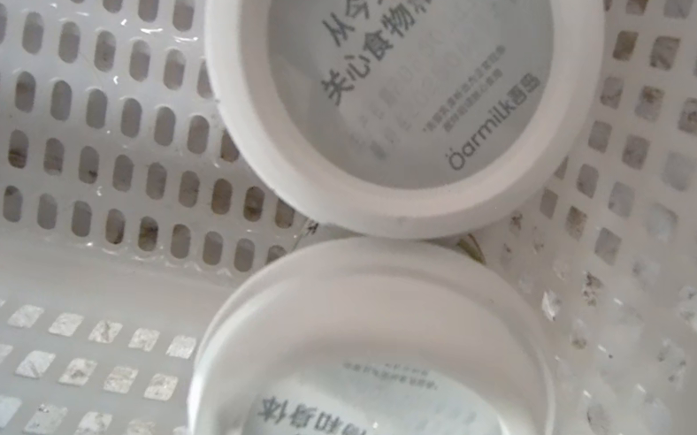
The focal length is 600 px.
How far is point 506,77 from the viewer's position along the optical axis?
0.10 metres

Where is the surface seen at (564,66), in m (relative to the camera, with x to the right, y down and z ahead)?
(0.036, -0.023, 0.093)

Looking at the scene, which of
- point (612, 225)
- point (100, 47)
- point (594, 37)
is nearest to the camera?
point (594, 37)

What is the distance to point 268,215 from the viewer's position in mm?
188

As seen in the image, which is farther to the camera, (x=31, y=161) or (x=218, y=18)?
(x=31, y=161)

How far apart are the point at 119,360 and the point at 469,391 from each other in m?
0.11

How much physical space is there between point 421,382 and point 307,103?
49mm

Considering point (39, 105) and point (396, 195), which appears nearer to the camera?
point (396, 195)

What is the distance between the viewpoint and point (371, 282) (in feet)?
0.33

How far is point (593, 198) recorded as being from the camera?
0.394ft

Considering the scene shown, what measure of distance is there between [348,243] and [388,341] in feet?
0.06

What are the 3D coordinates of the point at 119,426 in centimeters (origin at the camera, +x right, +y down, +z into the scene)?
(-5.2, 4.5, 16.0)

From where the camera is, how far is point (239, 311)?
0.11m

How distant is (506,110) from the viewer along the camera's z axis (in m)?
0.10

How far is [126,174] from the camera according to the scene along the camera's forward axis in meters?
0.19

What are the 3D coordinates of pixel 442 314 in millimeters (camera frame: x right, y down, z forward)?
(16, 15, 101)

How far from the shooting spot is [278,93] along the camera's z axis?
103 mm

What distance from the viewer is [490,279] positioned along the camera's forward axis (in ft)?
0.35

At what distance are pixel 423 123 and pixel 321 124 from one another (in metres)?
0.02

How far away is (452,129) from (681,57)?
4.5cm

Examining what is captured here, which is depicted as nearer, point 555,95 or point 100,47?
point 555,95

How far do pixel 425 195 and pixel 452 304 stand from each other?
0.02m

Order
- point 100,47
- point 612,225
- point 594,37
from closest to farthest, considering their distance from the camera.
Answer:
point 594,37, point 612,225, point 100,47
